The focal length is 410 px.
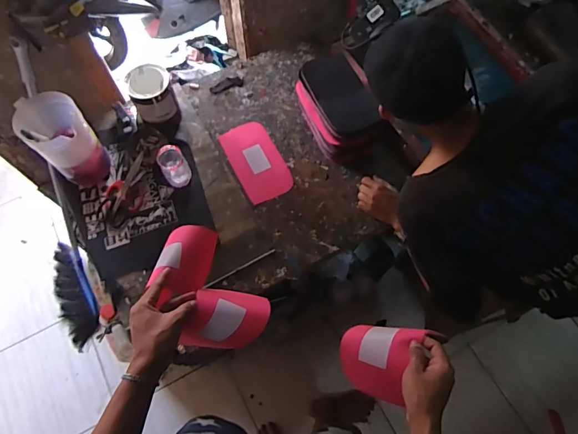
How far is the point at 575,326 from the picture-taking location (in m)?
1.437

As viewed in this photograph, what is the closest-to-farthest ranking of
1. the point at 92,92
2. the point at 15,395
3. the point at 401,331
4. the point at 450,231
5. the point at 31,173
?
1. the point at 401,331
2. the point at 450,231
3. the point at 92,92
4. the point at 31,173
5. the point at 15,395

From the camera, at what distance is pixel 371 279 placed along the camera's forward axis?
1.350 meters

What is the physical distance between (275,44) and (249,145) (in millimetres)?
428

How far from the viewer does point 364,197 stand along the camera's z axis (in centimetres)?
100.3

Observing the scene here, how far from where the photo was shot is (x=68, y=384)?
4.592ft

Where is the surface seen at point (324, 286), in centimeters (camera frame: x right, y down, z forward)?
(11.8, 23.0, 134.3)

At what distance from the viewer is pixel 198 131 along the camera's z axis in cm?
111.0

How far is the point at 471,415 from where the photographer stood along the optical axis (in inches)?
52.13

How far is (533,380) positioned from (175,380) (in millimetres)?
1253

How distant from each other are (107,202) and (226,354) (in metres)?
0.719

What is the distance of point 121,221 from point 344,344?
0.616 m

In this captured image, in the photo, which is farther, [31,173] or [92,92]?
[31,173]

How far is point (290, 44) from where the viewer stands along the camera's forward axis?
1.349 meters

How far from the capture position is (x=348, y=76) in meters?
1.033

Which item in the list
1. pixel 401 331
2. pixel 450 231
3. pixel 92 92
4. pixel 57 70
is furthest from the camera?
pixel 92 92

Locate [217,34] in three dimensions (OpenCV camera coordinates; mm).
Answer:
(-335, -851, 1889)

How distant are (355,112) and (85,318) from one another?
1.174 m

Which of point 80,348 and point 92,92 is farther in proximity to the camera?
point 80,348

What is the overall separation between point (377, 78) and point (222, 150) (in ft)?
1.579

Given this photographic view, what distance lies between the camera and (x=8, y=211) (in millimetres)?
1729

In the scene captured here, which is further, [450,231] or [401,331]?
[450,231]

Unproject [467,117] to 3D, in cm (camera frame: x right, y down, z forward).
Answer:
(35.6, -19.7, 80.6)
